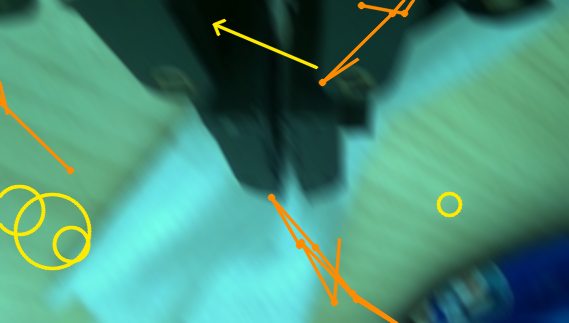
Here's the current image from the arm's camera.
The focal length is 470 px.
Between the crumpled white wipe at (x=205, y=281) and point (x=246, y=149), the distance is 4.6 cm.
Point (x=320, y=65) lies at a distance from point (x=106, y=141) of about 6.8 cm.
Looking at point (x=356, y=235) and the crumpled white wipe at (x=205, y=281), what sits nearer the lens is the crumpled white wipe at (x=205, y=281).
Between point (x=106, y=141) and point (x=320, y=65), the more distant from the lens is point (x=106, y=141).
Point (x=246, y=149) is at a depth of 8.2 cm.
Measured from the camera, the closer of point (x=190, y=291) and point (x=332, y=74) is point (x=332, y=74).
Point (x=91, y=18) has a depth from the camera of 5.9 cm.
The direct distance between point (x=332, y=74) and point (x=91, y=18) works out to 3.1 cm.
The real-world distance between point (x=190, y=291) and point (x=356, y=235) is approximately 4.9 cm.
